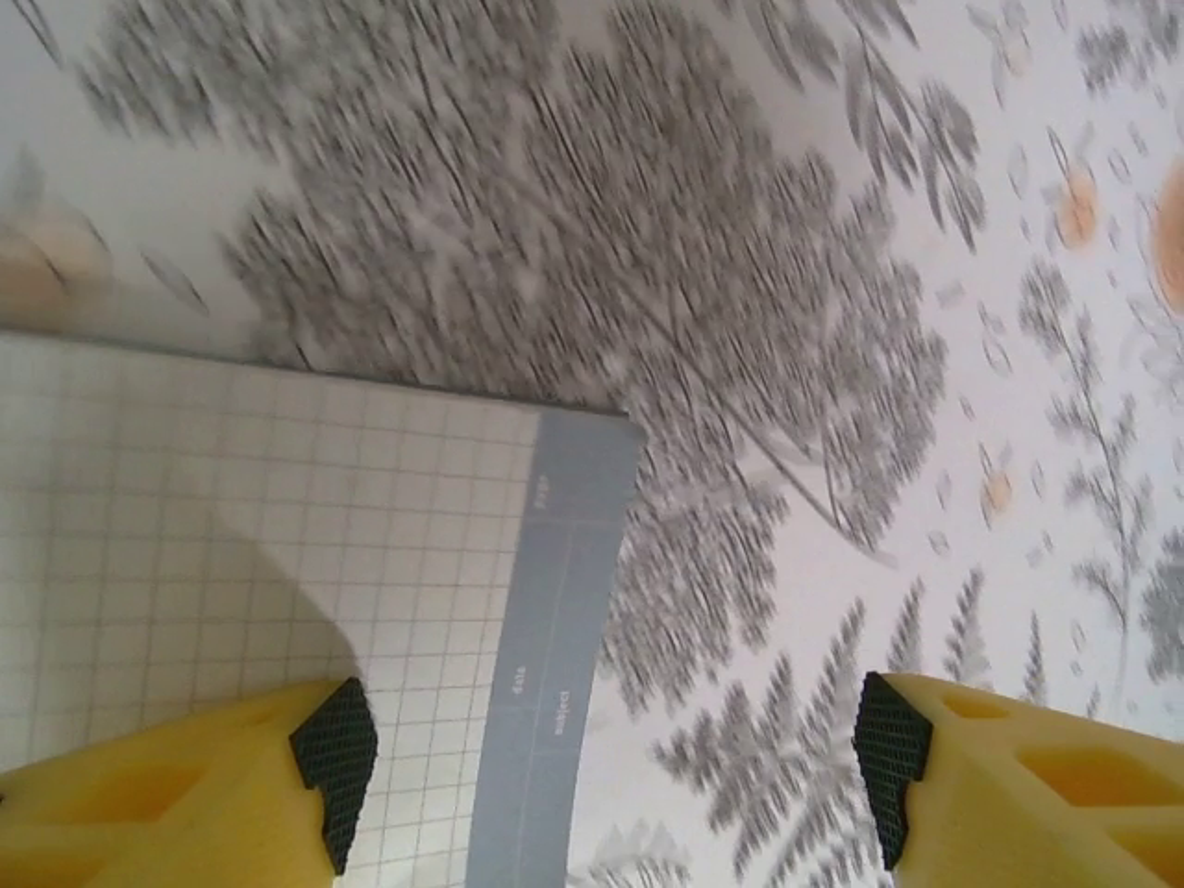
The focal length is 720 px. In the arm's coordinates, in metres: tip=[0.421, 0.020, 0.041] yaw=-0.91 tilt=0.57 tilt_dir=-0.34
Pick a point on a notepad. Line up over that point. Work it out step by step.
Notepad: at (278, 592)
Going straight down, the gripper lands at: (532, 636)
Gap right in the image ≈ -0.037 m
Gap up in the image ≈ 0.015 m
Image right, in the arm's axes = (cos(yaw), sin(yaw)) = (cos(-0.91), sin(-0.91)) = (0.614, -0.790)
Image up, in the arm's axes = (-sin(yaw), cos(yaw)) = (0.790, 0.614)
Move = gap right · image right + gap up · image up = -0.037 · (0.614, -0.790) + 0.015 · (0.790, 0.614) = (-0.011, 0.038) m
Target = tip + move = (0.421, 0.020) + (-0.011, 0.038) = (0.410, 0.058) m
Distance to move = √((-0.011)² + 0.038²) = 0.040 m
Already lined up (within 0.02 m)? 0.040 ≥ 0.02, so no
